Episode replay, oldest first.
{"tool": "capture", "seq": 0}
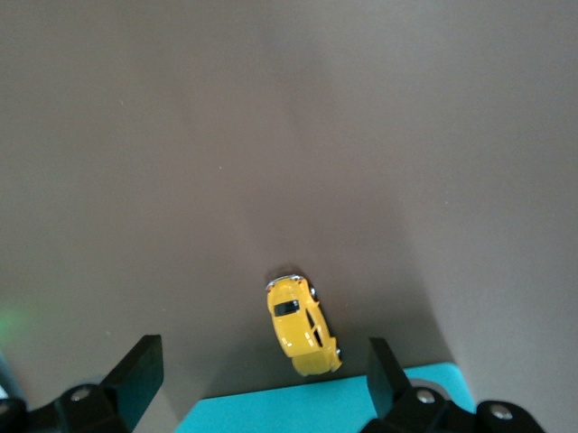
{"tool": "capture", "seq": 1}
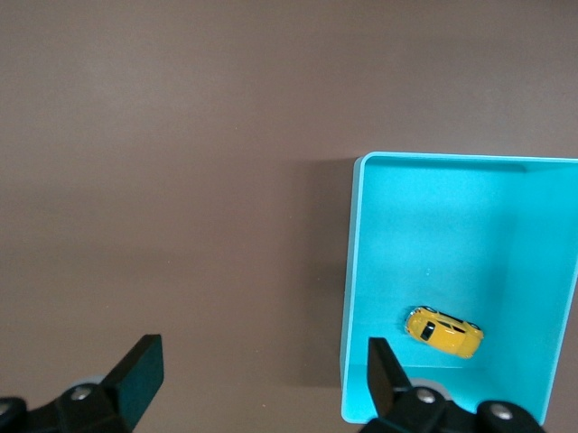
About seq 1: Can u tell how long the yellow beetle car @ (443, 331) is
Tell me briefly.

Maybe 10 centimeters.

